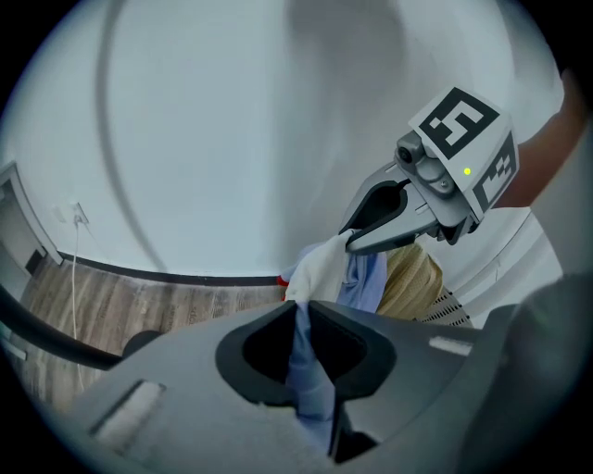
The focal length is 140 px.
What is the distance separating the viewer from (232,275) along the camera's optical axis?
49.8cm

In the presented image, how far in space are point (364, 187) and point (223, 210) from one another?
1.023 ft

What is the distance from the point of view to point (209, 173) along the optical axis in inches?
10.10

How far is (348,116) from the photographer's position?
0.223 meters

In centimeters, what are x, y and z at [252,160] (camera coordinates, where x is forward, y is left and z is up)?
(25.9, 9.2, 15.0)

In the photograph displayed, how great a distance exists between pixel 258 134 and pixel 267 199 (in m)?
0.144

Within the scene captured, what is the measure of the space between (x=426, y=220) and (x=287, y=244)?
376 mm

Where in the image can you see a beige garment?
[413, 284]

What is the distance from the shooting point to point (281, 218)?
0.370m

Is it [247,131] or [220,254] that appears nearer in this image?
[247,131]

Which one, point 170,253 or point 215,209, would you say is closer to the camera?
point 215,209

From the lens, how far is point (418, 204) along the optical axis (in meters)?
0.109

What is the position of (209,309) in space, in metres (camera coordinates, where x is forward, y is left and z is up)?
(0.457, 0.344, -0.298)

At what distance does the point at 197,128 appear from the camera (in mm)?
191

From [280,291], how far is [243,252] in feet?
0.891

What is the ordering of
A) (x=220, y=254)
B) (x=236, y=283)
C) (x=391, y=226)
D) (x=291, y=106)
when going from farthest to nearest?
(x=236, y=283), (x=220, y=254), (x=291, y=106), (x=391, y=226)

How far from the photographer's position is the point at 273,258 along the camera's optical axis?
47.6 cm

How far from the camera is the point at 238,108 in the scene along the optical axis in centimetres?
18.7
